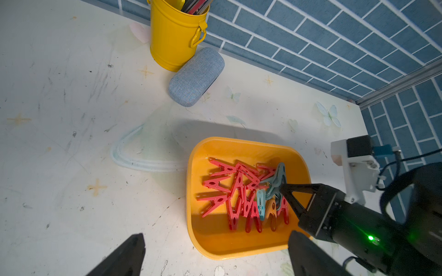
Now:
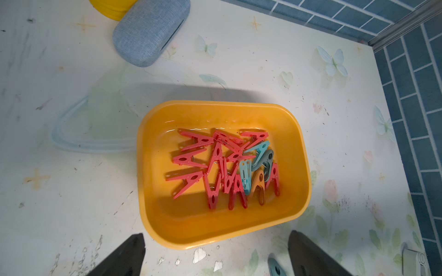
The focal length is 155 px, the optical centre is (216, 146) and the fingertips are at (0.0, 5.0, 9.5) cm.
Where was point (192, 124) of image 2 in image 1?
[220, 155]
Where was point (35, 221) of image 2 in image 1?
[90, 224]
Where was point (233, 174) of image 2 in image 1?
[250, 200]
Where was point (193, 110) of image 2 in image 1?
[224, 144]
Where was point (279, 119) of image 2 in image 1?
[290, 158]
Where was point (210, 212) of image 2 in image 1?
[231, 232]
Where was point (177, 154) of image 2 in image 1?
[207, 178]
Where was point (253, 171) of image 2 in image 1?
[267, 200]
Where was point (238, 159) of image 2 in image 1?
[255, 187]
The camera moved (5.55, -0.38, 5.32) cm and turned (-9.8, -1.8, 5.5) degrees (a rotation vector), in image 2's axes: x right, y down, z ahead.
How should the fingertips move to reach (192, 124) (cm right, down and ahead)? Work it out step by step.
In image 1: (220, 155)
Lens distortion: small
Without the rotation = (220, 155) rotated by (9.8, 1.8, -5.5) degrees = (224, 128)
Shift in x = 224 - 192 = 32 px
Pixels from centre = 224 - 216 = 8 px
Depth = (focal length * move right - pixels from centre * move ahead) / shift = (155 * 5.55 - 8 * 5.32) / 32 = (860.25 - 42.56) / 32 = 817.69 / 32 = 25.6 cm
Right of the camera: about -4.0 cm
Down from the camera: about -3.4 cm
Offset = (right, down, depth) - fingertips = (-4.0, -3.4, 25.6) - (0.0, 5.0, 9.5) = (-4.0, -8.4, 16.1) cm
Between the fingers? no
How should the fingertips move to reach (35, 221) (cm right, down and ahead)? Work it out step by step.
In image 1: (90, 224)
Lens distortion: small
Without the rotation = (90, 224) rotated by (9.8, 1.8, -5.5) degrees = (112, 202)
Shift in x = 112 - 35 = 77 px
Pixels from centre = 112 - 216 = -104 px
Depth = (focal length * move right - pixels from centre * move ahead) / shift = (155 * 5.55 - (-104) * 5.32) / 77 = (860.25 - (-553.28)) / 77 = 1413.53 / 77 = 18.4 cm
Right of the camera: about -21.6 cm
Down from the camera: about 8.3 cm
Offset = (right, down, depth) - fingertips = (-21.6, 8.3, 18.4) - (0.0, 5.0, 9.5) = (-21.6, 3.3, 8.9) cm
Between the fingers? no
